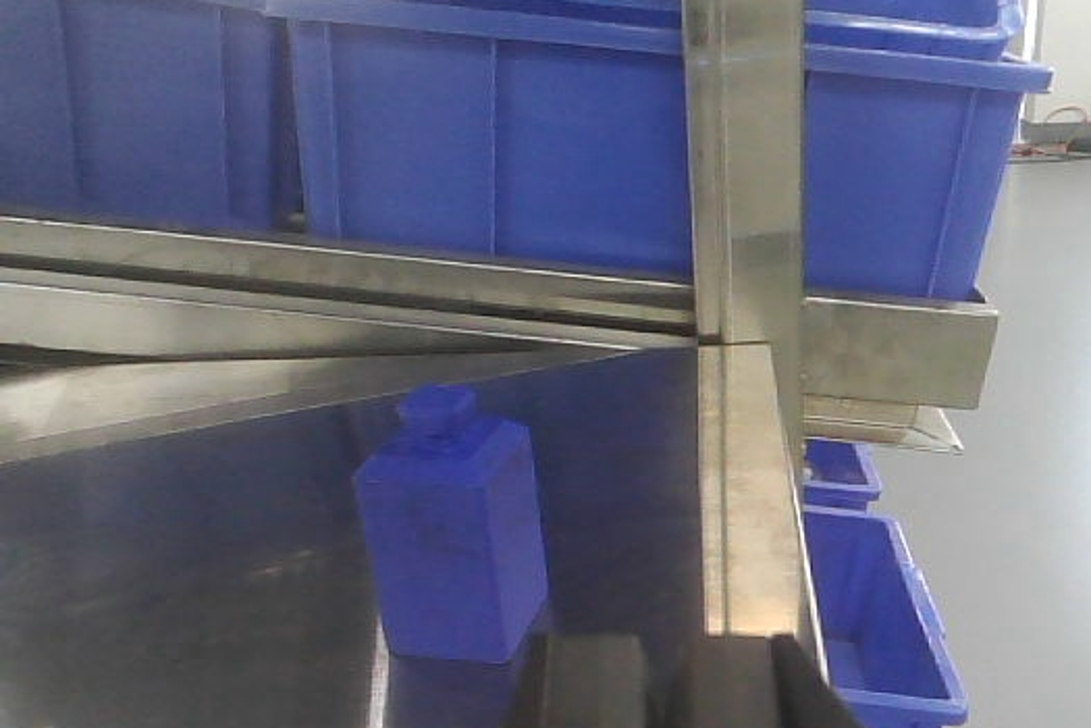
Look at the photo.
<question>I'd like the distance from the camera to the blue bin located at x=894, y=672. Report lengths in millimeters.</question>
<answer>1100 millimeters, roughly.</answer>
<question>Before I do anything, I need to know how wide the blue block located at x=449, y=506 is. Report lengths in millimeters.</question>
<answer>Around 56 millimeters, I'd say.</answer>
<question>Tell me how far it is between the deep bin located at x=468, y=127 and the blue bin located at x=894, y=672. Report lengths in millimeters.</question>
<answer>Roughly 745 millimeters in a straight line.</answer>
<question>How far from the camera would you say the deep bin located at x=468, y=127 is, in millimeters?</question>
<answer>627 millimeters.</answer>
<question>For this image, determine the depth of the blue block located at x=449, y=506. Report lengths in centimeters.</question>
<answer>Looks like 31.7 centimeters.</answer>
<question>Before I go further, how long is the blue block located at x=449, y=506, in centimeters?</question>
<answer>9.0 centimeters end to end.</answer>
